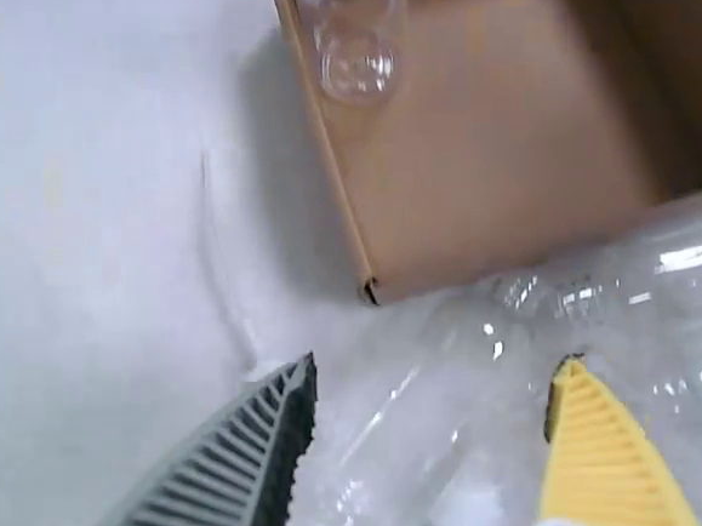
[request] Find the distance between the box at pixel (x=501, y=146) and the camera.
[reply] about 9.3 in
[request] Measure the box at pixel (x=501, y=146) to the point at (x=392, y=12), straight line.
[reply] about 3.2 in
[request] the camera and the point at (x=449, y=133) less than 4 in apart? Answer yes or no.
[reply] no
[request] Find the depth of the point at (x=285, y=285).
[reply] about 9.0 in
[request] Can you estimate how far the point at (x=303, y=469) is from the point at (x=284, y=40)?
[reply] about 7.4 in
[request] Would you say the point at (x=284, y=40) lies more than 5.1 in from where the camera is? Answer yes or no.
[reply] yes
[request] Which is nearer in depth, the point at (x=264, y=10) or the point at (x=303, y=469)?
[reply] the point at (x=303, y=469)
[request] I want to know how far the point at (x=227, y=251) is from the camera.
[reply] about 9.2 in
